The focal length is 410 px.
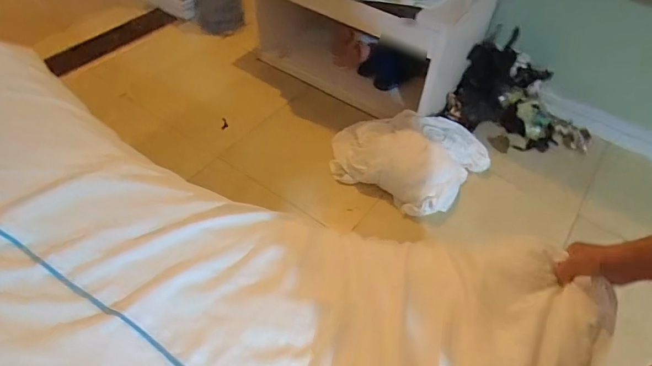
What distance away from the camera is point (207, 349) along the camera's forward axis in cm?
57.4

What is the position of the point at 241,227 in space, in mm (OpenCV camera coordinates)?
(-148, 77, 709)

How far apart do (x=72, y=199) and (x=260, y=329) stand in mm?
410

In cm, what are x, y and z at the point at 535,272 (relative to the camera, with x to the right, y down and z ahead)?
(30.3, 13.0, 58.8)

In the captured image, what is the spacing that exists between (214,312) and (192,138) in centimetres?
127.8

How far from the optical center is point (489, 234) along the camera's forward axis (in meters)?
1.36

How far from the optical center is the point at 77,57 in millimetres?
2354

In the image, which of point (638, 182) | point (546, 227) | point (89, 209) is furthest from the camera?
point (638, 182)

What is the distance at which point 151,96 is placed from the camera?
1.84 metres

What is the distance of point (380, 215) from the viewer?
142.8cm

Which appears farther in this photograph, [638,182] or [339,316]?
[638,182]

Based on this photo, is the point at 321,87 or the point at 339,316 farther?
the point at 321,87

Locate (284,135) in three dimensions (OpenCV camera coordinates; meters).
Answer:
(-0.168, -0.191, 1.646)

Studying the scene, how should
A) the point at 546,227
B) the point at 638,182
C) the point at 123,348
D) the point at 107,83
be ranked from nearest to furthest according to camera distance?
the point at 123,348 < the point at 546,227 < the point at 638,182 < the point at 107,83

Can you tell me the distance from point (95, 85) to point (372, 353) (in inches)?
75.29

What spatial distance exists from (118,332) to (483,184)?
1325 millimetres

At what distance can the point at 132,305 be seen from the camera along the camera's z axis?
604 mm

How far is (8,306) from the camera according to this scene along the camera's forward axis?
60.1cm

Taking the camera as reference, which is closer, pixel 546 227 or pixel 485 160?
pixel 546 227

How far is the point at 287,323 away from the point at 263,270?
9.5cm

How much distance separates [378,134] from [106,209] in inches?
41.62

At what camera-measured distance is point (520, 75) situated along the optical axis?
1.67m

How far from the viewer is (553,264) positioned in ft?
1.91
